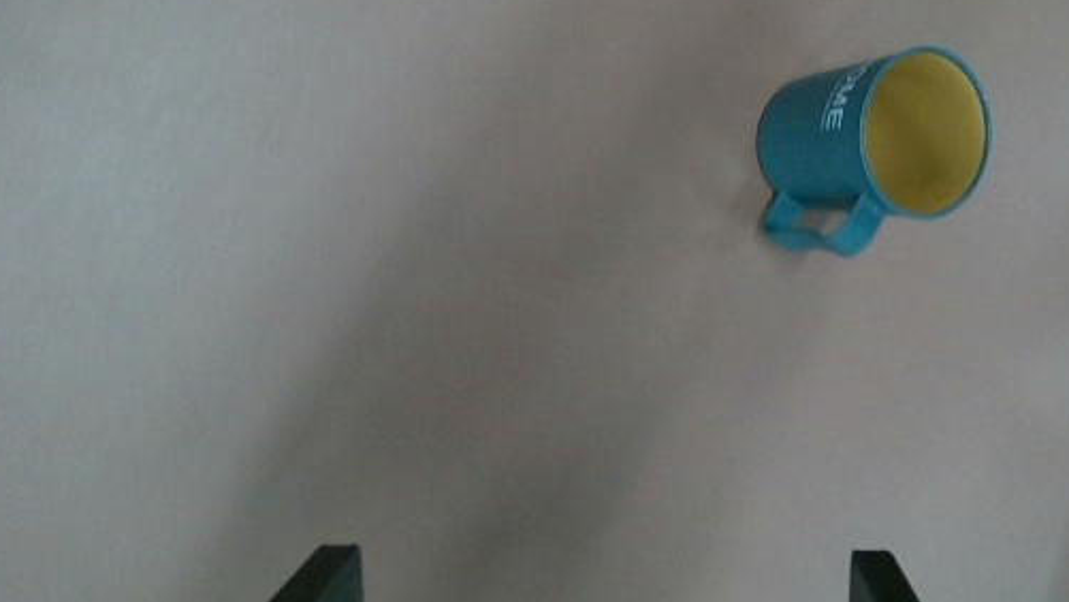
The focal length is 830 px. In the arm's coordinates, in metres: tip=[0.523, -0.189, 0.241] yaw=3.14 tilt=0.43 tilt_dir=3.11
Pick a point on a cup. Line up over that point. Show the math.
Cup: at (852, 167)
Where the gripper would land: (419, 342)
Error right in the image ≈ 0.183 m
Error up in the image ≈ 0.076 m
Image right, in the arm's axes = (cos(yaw), sin(yaw)) = (cos(3.14), sin(3.14)) = (-1.000, 0.002)
Image up, in the arm's axes = (-sin(yaw), cos(yaw)) = (-0.002, -1.000)
Move = error right × image right + error up × image up = 0.183 × (-1.000, 0.002) + 0.076 × (-0.002, -1.000) = (-0.183, -0.076) m
New position = tip + move = (0.523, -0.189) + (-0.183, -0.076) = (0.340, -0.265) m
Length of the move = √((-0.183)² + (-0.076)²) = 0.198 m
Lined up before moving (within 0.02 m)? 0.198 ≥ 0.02, so no
